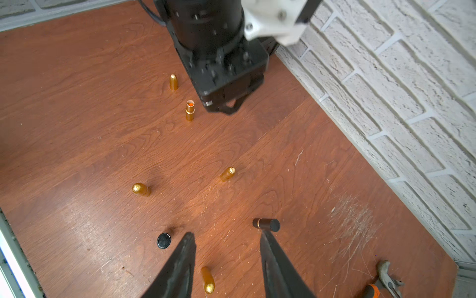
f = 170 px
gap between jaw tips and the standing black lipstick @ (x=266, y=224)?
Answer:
229 mm
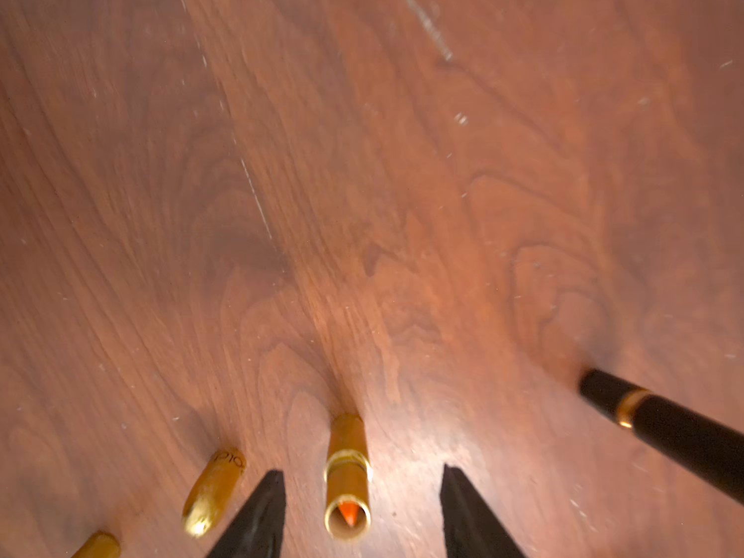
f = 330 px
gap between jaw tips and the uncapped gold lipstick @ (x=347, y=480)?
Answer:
39 mm
